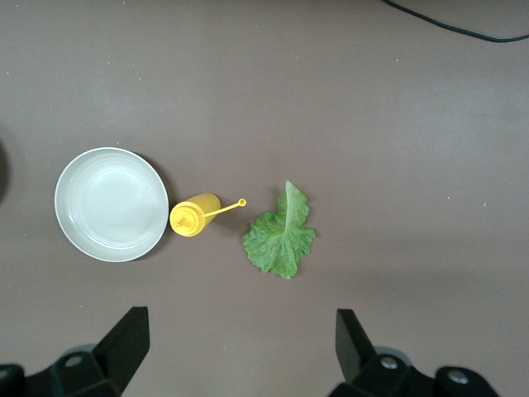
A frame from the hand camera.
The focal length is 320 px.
- In the photo, is the green lettuce leaf right or left of the yellow squeeze bottle?
- Right
- After a forward step of 4 in, would the gripper's fingertips sit short of the yellow squeeze bottle?
- Yes
